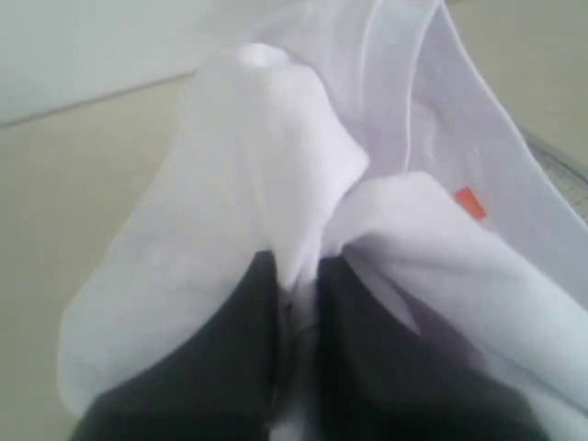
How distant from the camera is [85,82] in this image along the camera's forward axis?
13.14 inches

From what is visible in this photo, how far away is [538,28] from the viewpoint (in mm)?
280

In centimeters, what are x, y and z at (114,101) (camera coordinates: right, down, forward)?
(-13.8, -7.6, 35.3)

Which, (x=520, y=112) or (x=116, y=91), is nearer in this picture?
(x=520, y=112)

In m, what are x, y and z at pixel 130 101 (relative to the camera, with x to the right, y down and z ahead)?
(-0.124, -0.076, 0.348)

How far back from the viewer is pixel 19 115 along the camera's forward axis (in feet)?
1.183

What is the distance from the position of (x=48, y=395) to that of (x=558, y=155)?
376 millimetres

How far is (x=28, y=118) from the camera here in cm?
36.7

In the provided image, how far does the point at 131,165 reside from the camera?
0.340m

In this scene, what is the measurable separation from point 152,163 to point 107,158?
3.9cm

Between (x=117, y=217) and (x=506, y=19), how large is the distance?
298 millimetres

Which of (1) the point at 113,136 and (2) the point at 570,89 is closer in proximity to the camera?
(2) the point at 570,89

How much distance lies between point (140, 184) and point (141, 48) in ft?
0.314

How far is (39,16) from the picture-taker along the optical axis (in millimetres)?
276

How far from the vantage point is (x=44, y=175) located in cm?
36.3

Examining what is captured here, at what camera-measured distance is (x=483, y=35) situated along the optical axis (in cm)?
28.9
